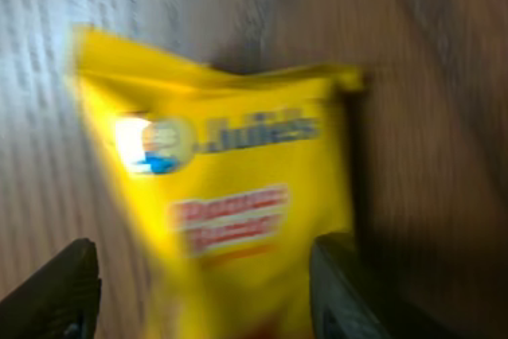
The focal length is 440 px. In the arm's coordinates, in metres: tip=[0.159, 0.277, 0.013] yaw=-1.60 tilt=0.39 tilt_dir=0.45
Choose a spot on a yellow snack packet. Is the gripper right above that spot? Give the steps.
Yellow snack packet: at (221, 141)
Where the gripper would land: (196, 271)
Gap right in the picture ≈ 0.005 m
Gap up in the picture ≈ 0.030 m
Picture right, in the arm's axes = (cos(yaw), sin(yaw)) = (cos(-1.60), sin(-1.60)) = (-0.029, -1.000)
Picture up, in the arm's axes = (-sin(yaw), cos(yaw)) = (1.000, -0.029)
Move = gap right × picture right + gap up × picture up = 0.005 × (-0.029, -1.000) + 0.030 × (1.000, -0.029) = (0.030, -0.006) m
Target = tip + move = (0.159, 0.277) + (0.030, -0.006) = (0.189, 0.271) m
Length of the move = √(0.030² + (-0.006)²) = 0.031 m
Lined up (within 0.02 m)? 0.031 ≥ 0.02, so no
